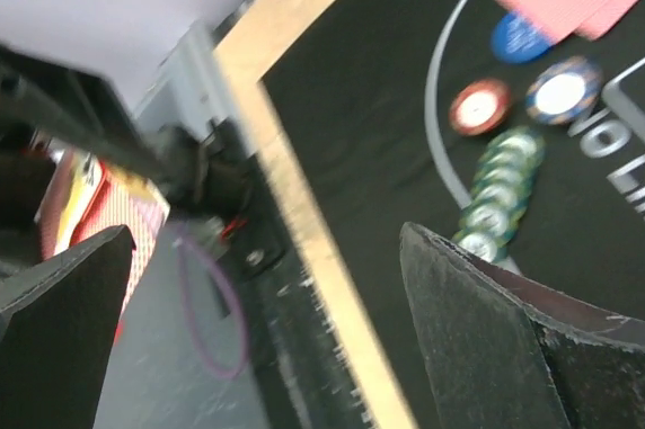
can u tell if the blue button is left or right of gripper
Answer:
right
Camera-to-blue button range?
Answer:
38.8 centimetres
